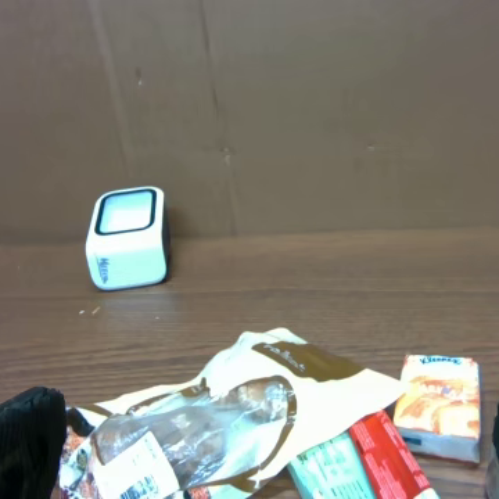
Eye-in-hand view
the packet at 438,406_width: 5.1 centimetres
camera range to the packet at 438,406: 29.3 centimetres
